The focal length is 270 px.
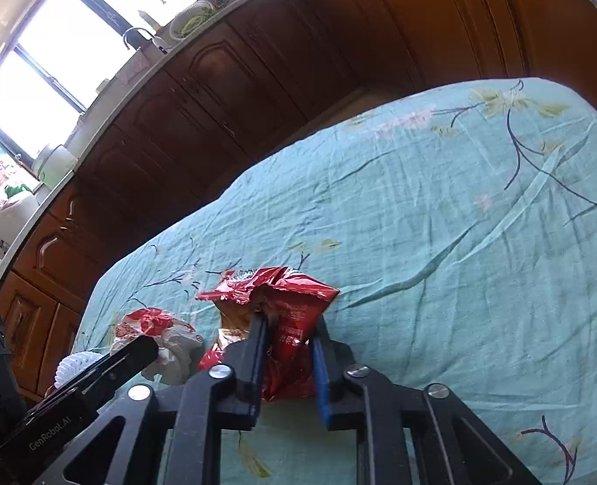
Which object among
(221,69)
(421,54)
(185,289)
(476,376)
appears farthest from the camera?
(221,69)

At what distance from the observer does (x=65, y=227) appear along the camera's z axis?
0.793 meters

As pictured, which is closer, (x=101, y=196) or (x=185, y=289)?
(x=185, y=289)

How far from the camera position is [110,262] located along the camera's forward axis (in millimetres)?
970

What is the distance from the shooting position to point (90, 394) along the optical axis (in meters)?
0.083

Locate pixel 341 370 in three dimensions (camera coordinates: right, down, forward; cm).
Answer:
(1.4, 4.0, 7.7)

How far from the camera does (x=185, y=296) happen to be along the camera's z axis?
8.62 inches

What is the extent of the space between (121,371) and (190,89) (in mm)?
1217

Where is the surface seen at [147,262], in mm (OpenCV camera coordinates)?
(-199, 26, 314)

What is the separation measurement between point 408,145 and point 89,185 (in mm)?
1468

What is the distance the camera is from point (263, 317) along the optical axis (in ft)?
0.340

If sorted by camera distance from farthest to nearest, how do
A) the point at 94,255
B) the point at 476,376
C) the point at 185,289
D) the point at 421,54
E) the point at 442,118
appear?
1. the point at 94,255
2. the point at 421,54
3. the point at 185,289
4. the point at 442,118
5. the point at 476,376

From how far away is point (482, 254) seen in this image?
0.105 metres

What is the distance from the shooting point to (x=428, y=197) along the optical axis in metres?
0.140

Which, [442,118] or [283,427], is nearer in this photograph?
[283,427]

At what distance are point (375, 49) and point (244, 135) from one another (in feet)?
2.368

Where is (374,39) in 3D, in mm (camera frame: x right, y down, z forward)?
(291, -754, 757)

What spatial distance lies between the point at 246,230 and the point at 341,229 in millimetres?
91

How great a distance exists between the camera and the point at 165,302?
234 millimetres

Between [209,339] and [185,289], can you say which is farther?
[185,289]

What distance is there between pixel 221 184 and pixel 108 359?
1.294m

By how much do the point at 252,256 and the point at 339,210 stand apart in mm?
72

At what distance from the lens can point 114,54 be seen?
1.135m
